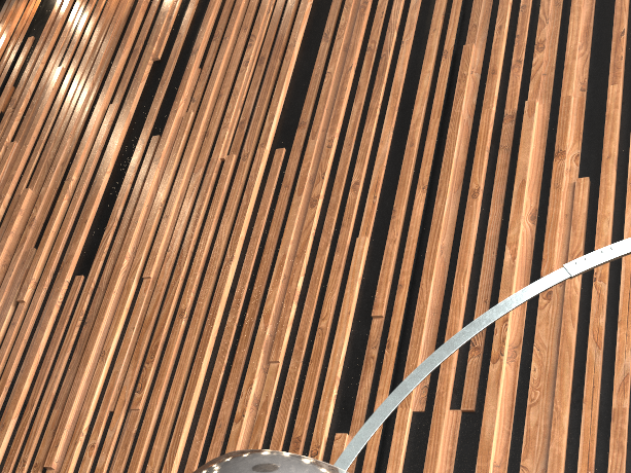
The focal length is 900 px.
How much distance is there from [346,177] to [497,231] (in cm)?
77

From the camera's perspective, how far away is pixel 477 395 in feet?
9.78

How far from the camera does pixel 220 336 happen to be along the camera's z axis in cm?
361

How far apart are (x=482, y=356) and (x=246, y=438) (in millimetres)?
890

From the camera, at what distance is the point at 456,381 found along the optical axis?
3.04 metres

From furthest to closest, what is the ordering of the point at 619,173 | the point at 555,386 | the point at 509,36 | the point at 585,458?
the point at 509,36 > the point at 619,173 > the point at 555,386 > the point at 585,458

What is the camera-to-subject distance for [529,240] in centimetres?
327

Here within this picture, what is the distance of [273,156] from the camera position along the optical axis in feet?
13.6

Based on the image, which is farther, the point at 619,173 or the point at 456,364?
the point at 619,173

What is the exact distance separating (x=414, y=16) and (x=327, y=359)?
176 centimetres

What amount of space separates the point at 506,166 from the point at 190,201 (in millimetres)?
1439

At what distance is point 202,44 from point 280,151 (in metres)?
1.07

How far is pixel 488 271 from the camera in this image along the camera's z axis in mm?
3254

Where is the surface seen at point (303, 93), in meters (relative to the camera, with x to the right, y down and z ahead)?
(-0.06, -0.65, 4.33)

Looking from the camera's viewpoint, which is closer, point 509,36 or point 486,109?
point 486,109

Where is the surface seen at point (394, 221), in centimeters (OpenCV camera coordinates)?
(30, -5, 357)

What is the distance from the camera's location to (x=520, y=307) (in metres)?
3.11

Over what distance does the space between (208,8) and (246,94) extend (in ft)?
2.56

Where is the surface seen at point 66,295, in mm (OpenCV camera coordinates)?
(-1170, 272, 4170)

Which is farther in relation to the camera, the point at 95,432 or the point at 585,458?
the point at 95,432

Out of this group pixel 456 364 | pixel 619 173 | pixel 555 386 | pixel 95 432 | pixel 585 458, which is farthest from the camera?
pixel 95 432

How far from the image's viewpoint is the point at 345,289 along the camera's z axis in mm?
3494

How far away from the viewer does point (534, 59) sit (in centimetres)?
381
